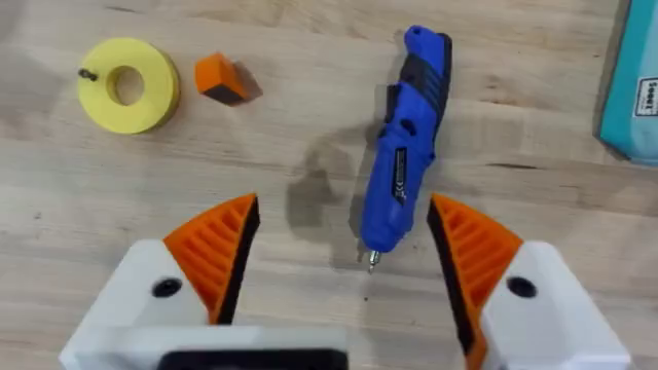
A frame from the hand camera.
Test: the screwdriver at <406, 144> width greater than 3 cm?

Yes

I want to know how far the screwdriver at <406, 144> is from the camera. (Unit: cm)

32.7

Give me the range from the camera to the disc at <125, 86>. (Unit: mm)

361

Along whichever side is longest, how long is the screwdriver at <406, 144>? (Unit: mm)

200

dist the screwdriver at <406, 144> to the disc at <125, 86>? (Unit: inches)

10.7

